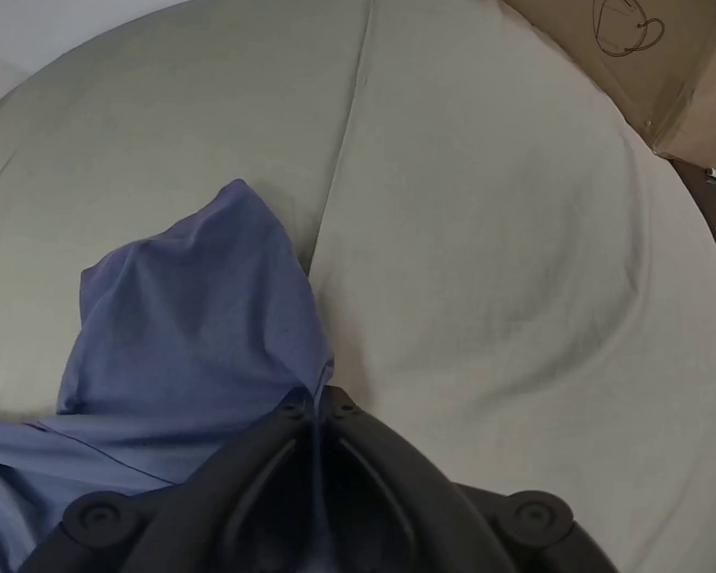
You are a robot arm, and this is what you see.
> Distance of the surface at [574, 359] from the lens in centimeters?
15.3
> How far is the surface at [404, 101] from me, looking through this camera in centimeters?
22.9
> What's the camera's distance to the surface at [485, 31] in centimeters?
31.5
